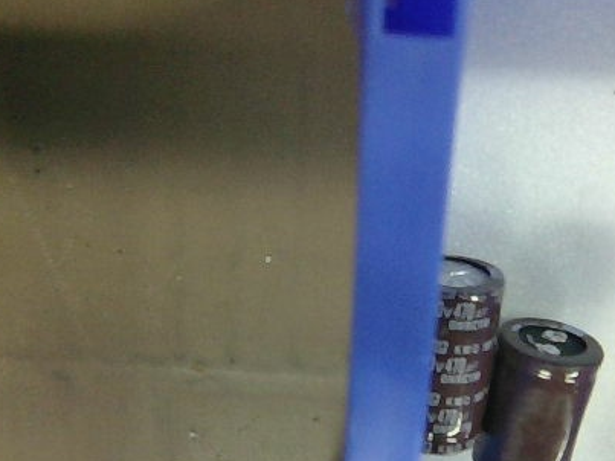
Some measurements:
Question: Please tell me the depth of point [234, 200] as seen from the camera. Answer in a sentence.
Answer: The depth is 9.0 inches.

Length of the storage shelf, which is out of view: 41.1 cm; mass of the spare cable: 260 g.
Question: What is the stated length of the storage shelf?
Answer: 41.1 cm

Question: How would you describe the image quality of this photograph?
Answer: The image is somewhat grainy and soft, with the blue strip appearing blurred.

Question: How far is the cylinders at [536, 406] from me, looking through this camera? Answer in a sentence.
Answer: It's 8.3 inches away.

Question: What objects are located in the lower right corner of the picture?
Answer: Two dark brown cylinders

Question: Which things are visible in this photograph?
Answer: The photograph shows a brown panel-like surface, a blue vertical strip, and two dark brown cylinders with pale markings against a whitish background.

